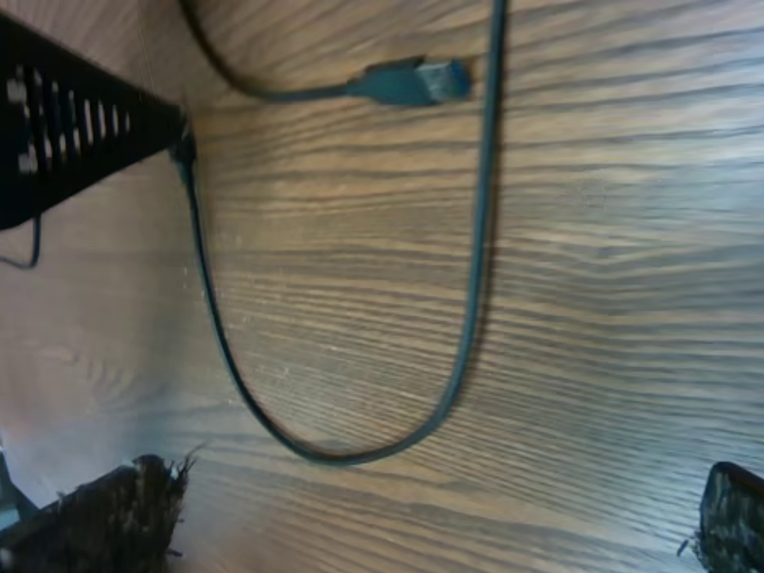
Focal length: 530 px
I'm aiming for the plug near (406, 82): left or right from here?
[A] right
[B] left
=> B
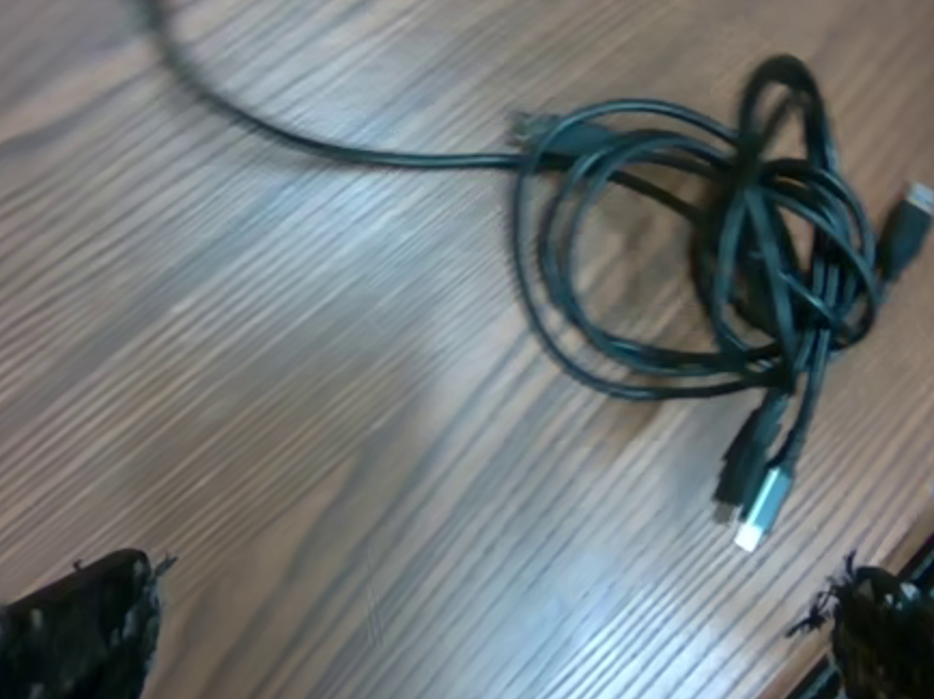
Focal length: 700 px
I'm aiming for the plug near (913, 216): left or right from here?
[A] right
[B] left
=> A
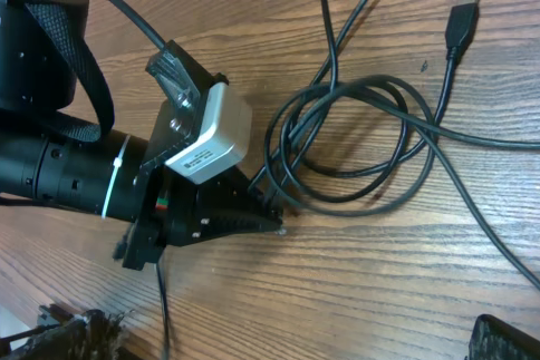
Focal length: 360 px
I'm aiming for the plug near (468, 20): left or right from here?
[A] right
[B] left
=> A
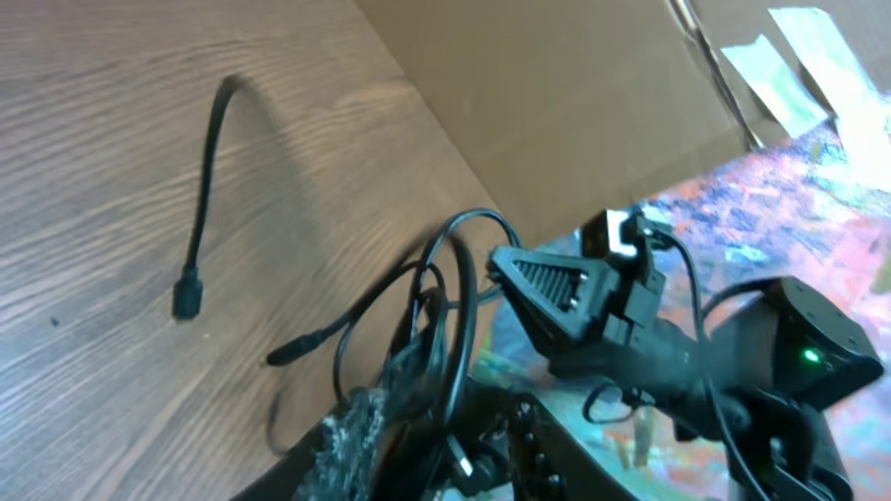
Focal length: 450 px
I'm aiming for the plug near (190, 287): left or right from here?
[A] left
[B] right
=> A
